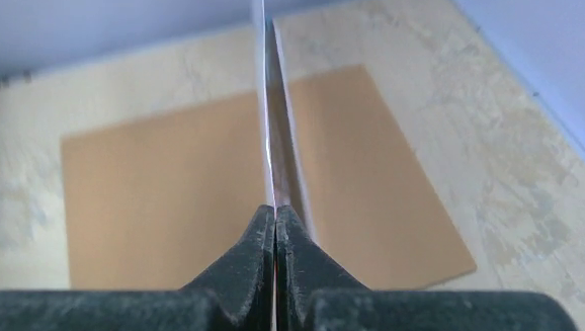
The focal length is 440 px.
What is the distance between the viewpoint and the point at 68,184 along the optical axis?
19.82 inches

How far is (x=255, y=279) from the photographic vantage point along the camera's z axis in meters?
0.084

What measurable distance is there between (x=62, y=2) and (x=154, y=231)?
34.3cm

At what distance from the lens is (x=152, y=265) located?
1.489 feet

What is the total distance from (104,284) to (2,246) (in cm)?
12.9

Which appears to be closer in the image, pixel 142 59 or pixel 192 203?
pixel 192 203

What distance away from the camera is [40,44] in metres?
0.610

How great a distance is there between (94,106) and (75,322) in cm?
59.4

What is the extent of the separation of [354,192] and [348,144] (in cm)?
6.7

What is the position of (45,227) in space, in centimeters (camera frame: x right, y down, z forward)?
(-27.4, 6.8, 47.6)

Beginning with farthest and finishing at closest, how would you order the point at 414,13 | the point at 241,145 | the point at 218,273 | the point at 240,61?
the point at 414,13 → the point at 240,61 → the point at 241,145 → the point at 218,273

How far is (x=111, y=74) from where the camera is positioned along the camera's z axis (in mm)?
597

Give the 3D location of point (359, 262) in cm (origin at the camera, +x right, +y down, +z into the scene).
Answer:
(7.0, 10.1, 46.1)

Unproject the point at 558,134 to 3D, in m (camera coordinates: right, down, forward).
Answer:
(0.332, -0.039, 0.555)

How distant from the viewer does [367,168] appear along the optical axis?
521 millimetres

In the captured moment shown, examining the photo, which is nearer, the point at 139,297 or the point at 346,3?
the point at 139,297

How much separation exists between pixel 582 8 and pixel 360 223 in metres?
0.359

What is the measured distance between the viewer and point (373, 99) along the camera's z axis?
577 millimetres

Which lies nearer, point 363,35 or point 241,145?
point 241,145

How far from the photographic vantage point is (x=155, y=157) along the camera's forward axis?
52.4 centimetres

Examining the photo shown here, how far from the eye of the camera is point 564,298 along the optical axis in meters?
0.446

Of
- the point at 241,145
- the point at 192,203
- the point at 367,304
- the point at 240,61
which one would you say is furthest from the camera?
the point at 240,61

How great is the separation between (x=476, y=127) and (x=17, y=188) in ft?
1.837
